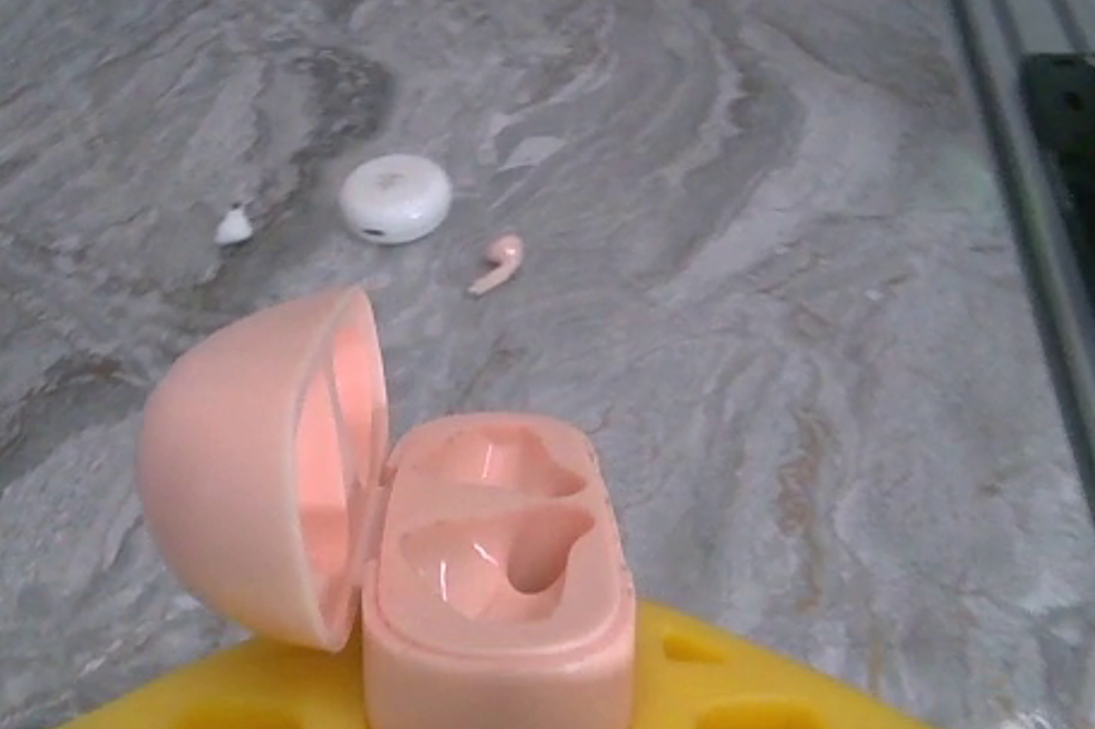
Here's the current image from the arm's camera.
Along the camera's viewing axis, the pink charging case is 6 centimeters out.
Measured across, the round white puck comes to 5 centimeters.
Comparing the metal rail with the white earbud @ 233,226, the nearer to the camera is the metal rail.
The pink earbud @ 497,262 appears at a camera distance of 39 centimeters.
